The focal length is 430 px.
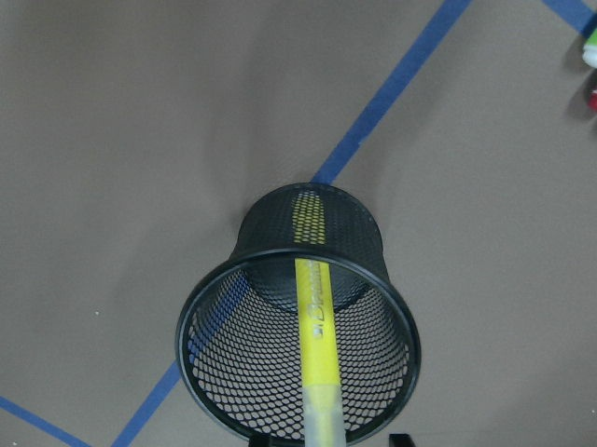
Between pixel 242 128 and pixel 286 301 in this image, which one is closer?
pixel 242 128

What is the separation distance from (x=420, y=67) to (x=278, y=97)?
71mm

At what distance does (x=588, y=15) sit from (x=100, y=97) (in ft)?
0.785

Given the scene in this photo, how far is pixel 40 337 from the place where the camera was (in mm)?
283

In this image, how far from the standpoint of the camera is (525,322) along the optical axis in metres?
0.253

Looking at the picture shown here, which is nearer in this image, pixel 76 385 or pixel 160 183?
pixel 160 183

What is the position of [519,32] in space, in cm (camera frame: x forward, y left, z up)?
(20.1, -10.3, 9.0)

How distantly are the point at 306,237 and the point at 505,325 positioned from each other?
15.9 cm

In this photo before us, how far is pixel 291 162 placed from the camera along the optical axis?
230 mm

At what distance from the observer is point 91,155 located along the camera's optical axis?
237mm

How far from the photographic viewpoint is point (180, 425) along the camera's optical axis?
0.301 m

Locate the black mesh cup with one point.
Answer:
(229,372)

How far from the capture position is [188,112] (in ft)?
0.737

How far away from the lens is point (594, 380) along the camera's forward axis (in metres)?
0.264

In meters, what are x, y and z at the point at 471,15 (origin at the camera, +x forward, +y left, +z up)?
(0.200, -0.080, 0.097)

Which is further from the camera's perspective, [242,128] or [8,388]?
[8,388]

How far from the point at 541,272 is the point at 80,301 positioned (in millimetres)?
275

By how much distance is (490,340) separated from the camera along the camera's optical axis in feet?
0.851

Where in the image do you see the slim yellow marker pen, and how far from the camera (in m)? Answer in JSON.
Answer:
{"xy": [316, 326], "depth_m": 0.182}
